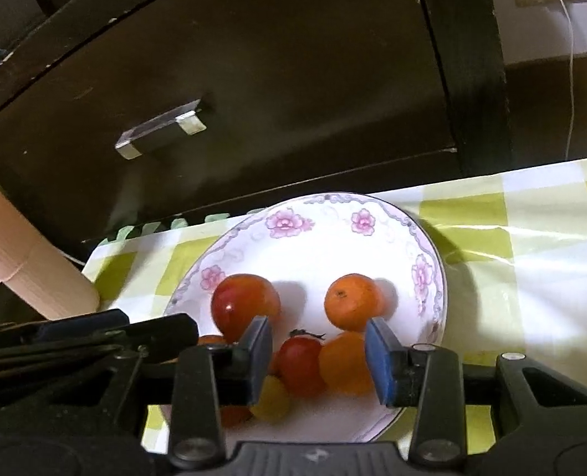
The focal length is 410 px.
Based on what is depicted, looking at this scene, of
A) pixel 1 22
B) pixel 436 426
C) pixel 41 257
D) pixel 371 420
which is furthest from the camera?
pixel 1 22

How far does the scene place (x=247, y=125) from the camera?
13.01 inches

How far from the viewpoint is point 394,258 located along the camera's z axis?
238 millimetres

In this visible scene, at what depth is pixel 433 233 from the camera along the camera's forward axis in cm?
24.8

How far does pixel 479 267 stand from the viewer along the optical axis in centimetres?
22.2

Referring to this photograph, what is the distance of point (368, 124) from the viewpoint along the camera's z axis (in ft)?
1.034

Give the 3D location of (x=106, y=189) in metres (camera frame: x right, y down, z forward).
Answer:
(-0.201, -0.052, 0.409)

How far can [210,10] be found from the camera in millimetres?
256

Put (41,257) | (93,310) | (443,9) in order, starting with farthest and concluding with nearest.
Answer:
(93,310) > (41,257) > (443,9)

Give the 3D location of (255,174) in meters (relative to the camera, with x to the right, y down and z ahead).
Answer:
(-0.035, -0.057, 0.369)

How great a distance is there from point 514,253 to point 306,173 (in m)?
0.199

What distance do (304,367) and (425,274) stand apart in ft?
0.261

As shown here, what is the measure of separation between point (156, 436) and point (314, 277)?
0.155 meters

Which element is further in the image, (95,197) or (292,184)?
(95,197)

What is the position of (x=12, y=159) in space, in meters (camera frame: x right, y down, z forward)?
(-0.325, -0.088, 0.390)

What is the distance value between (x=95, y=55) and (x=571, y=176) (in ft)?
1.196

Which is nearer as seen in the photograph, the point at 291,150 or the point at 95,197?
the point at 291,150

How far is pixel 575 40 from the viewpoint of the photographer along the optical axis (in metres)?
0.546

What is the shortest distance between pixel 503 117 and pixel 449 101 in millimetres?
47

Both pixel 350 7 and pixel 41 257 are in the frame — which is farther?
pixel 41 257

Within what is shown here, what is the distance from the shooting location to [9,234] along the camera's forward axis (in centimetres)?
28.9

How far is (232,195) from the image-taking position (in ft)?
1.287

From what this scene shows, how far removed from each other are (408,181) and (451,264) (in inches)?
5.05
